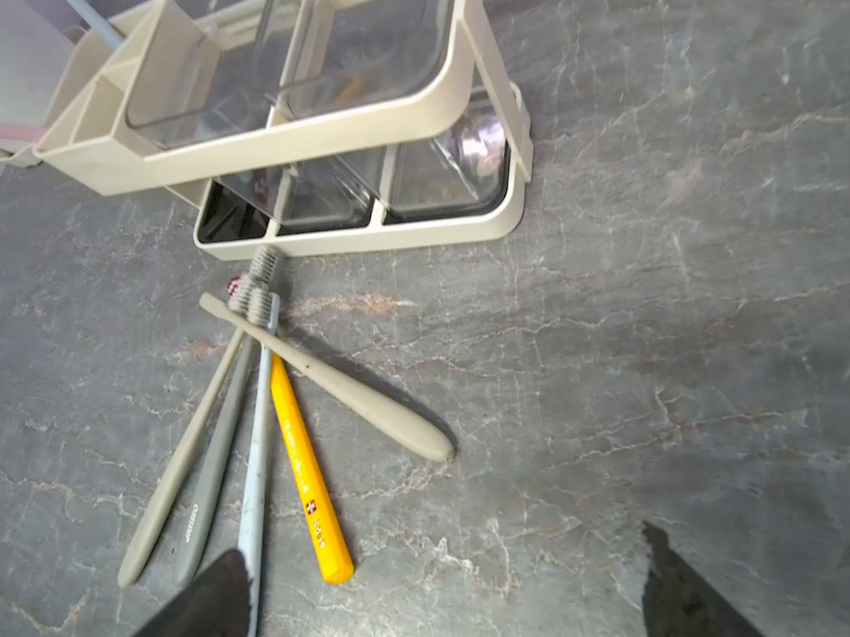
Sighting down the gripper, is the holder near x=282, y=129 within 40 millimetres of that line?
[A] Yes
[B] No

[B]

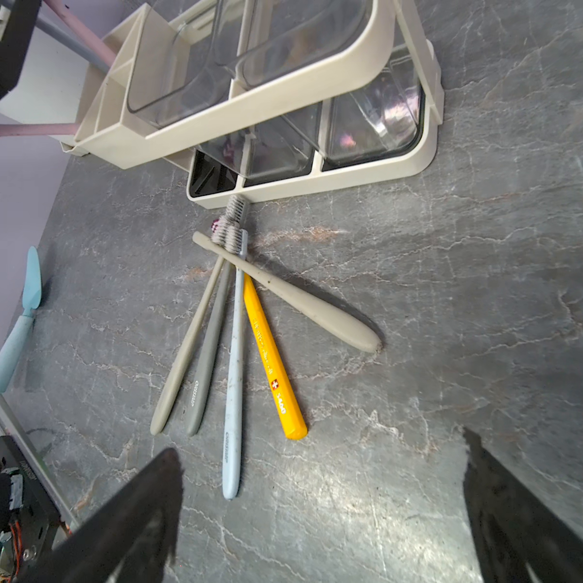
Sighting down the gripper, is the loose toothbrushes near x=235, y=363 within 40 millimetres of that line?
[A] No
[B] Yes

[A]

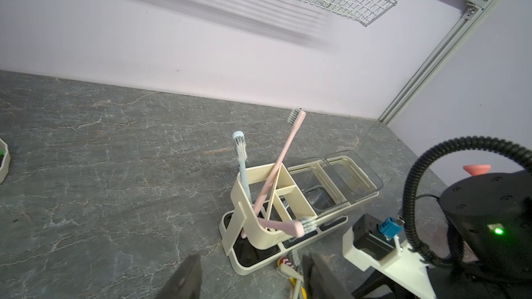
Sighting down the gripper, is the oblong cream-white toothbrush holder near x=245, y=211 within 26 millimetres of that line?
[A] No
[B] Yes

[A]

